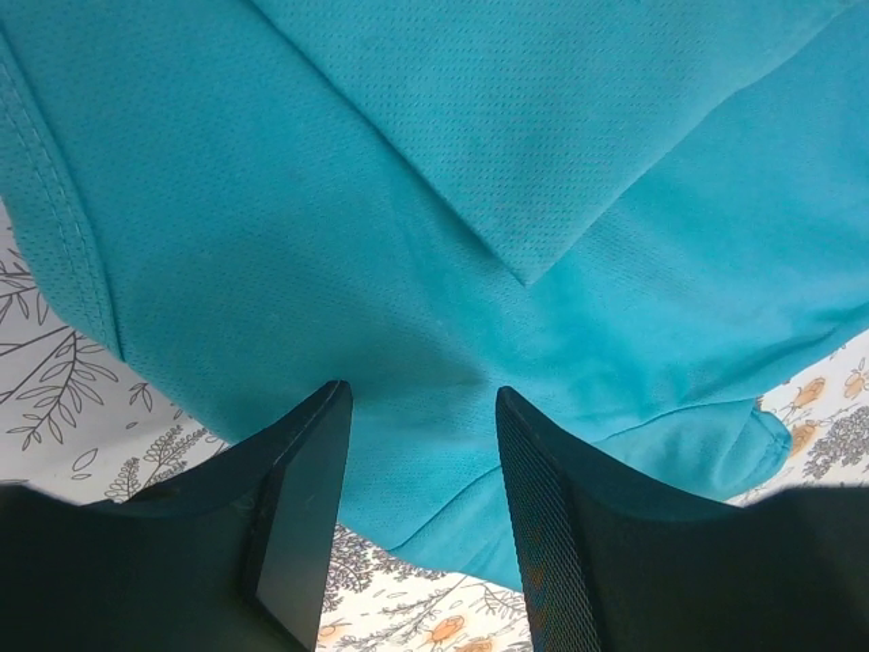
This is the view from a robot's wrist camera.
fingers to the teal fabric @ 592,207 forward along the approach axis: 2.7 centimeters.
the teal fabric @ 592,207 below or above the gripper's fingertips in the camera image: Above.
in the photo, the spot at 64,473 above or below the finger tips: Below.
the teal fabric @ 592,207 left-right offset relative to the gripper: 4.3 centimeters right.
